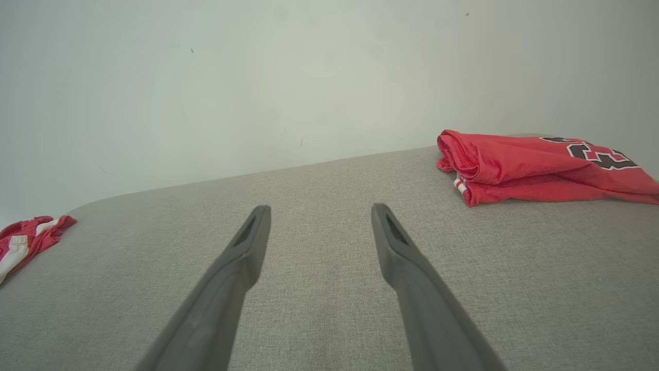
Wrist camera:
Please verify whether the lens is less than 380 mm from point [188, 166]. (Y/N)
N

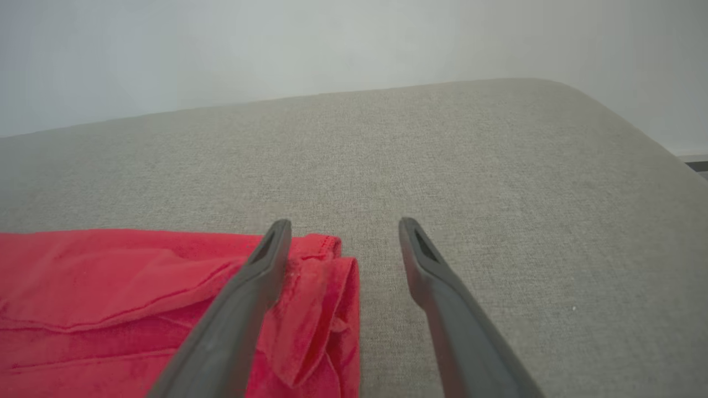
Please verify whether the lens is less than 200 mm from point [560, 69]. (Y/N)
N

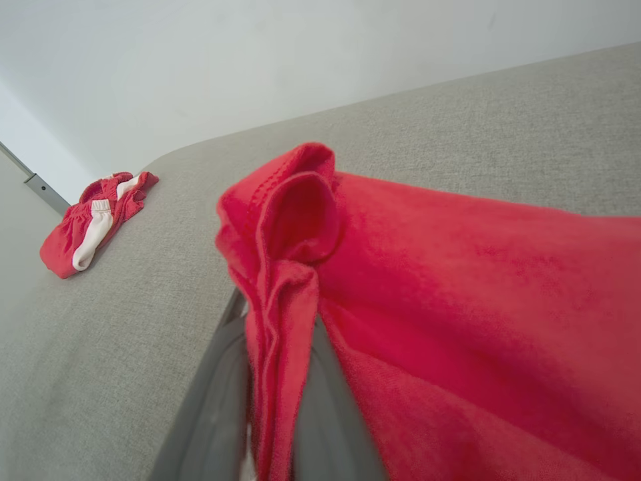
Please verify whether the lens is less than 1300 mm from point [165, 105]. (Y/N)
Y

